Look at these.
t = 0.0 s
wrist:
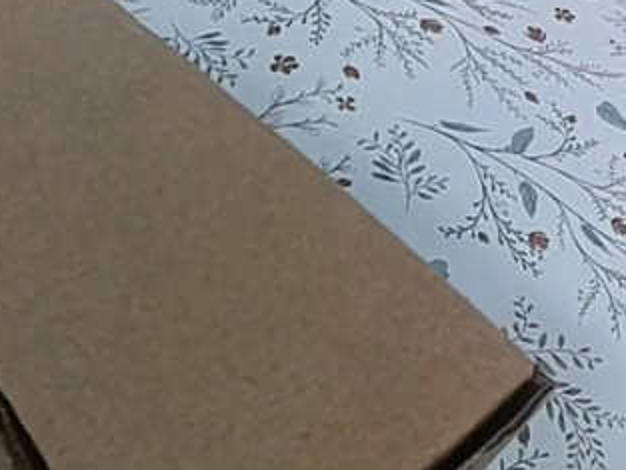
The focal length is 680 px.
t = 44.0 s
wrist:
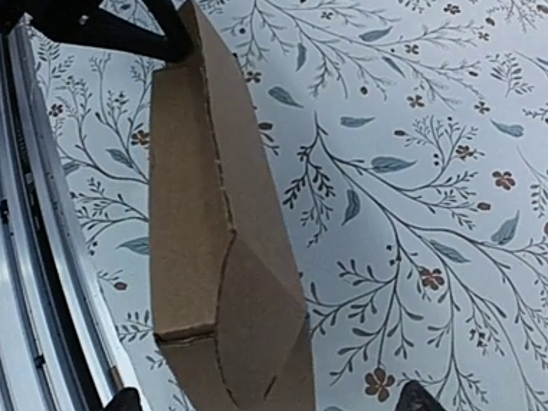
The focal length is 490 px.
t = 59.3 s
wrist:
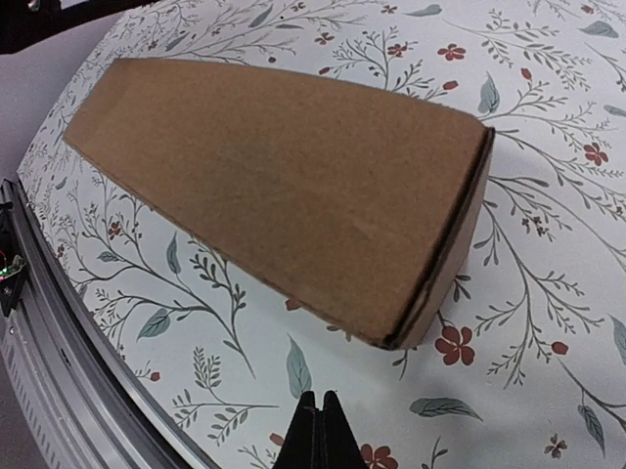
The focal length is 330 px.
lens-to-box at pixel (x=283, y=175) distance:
70 millimeters.
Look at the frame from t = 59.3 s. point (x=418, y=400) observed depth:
127 millimeters.
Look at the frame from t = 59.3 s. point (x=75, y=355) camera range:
209 millimeters.
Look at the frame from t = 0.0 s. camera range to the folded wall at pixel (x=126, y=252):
71 millimeters.
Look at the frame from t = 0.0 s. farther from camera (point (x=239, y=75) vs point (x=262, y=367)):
Point (x=239, y=75).
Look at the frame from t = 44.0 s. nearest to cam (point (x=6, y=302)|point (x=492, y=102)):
Point (x=6, y=302).
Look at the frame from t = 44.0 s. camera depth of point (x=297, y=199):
329 millimeters.
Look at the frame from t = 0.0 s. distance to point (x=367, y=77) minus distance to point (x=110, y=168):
310 millimeters.
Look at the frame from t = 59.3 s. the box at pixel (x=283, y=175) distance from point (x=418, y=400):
114 millimeters.
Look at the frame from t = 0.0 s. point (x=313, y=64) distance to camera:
392 millimeters.
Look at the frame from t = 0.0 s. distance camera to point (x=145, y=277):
69 millimeters.
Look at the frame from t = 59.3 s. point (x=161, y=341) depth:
182 millimeters.
